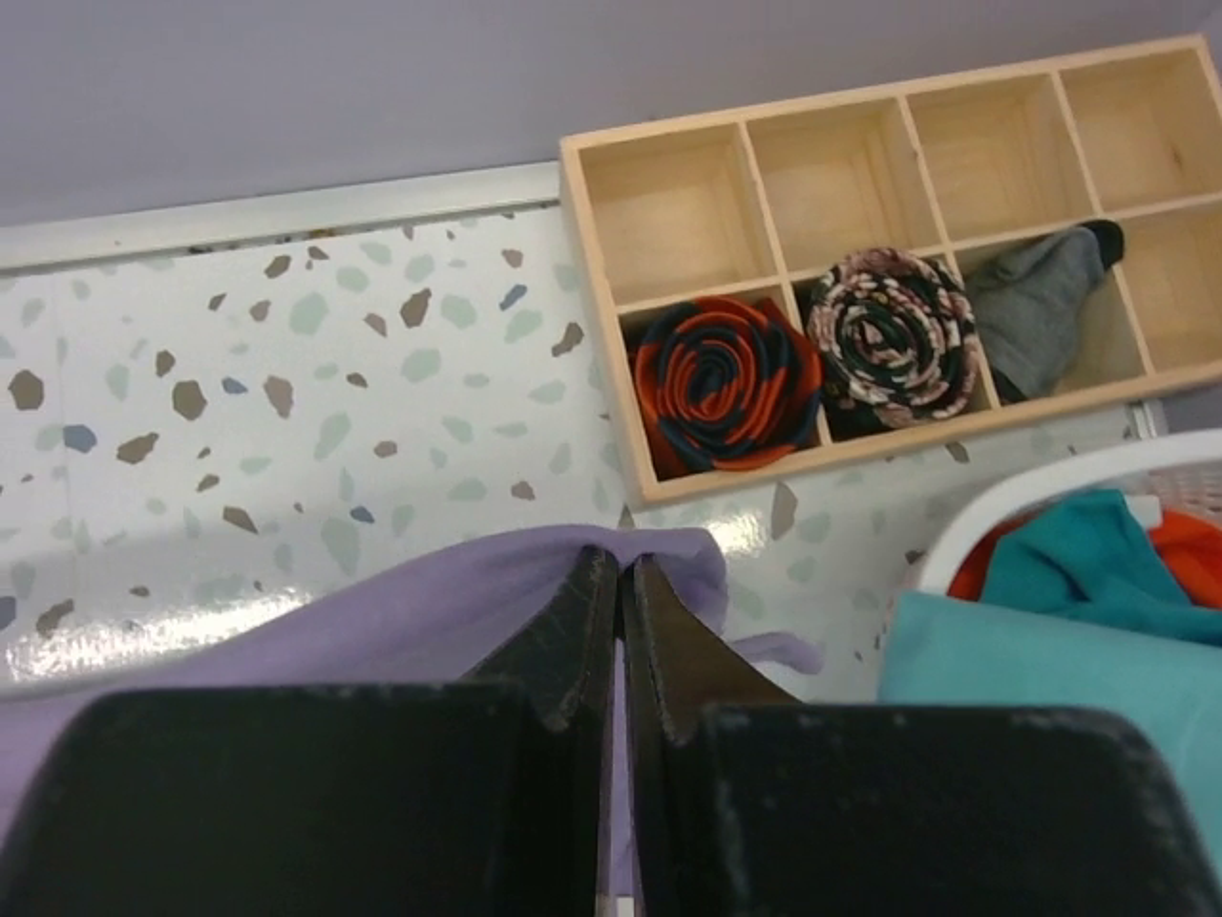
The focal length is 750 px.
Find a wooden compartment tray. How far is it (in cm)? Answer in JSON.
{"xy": [961, 167], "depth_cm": 36.5}
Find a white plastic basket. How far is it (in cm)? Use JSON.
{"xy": [1177, 469], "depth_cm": 28.7}
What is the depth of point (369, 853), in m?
0.030
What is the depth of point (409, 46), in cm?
28.7
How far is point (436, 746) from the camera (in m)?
0.032
